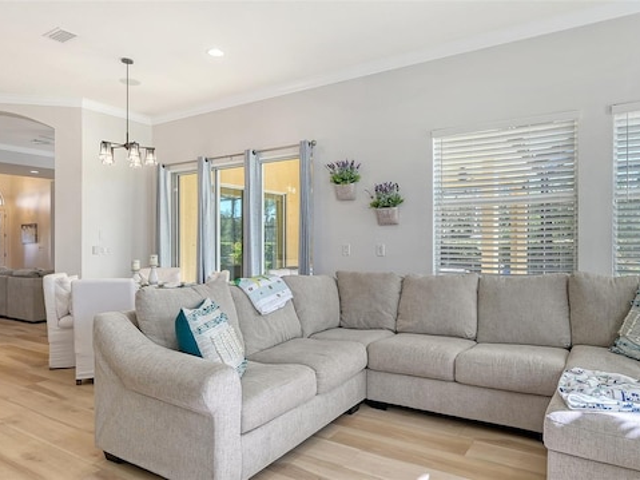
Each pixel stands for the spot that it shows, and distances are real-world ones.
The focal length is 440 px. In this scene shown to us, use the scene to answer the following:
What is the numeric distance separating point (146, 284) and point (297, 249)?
5.24ft

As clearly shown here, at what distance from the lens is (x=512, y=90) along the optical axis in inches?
143

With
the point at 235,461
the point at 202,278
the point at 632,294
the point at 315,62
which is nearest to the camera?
the point at 235,461

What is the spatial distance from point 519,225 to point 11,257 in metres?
13.2

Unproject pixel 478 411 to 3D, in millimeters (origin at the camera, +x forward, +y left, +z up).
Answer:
(2769, -1005, -1080)

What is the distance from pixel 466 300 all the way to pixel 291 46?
8.63 ft

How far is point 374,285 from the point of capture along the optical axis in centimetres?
373

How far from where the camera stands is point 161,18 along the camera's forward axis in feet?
11.4

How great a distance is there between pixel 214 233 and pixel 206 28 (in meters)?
2.69

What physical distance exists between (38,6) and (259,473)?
3.54m

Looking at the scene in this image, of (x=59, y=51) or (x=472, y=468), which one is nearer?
(x=472, y=468)

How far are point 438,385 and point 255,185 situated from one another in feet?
10.5

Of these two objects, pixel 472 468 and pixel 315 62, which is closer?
pixel 472 468

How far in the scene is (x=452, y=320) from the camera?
3302 millimetres

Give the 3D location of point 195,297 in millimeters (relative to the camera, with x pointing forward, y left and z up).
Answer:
(2760, 759, -352)

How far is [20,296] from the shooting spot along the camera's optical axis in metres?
6.75

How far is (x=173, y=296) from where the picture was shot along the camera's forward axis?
2647 millimetres

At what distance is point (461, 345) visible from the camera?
302cm

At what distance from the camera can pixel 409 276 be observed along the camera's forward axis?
3736 mm

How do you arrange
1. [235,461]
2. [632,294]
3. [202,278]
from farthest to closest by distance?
[202,278], [632,294], [235,461]

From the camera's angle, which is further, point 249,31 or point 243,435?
point 249,31

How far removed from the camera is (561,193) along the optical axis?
11.4 feet

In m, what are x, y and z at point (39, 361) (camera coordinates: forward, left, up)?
(4.54, 2.78, -1.21)
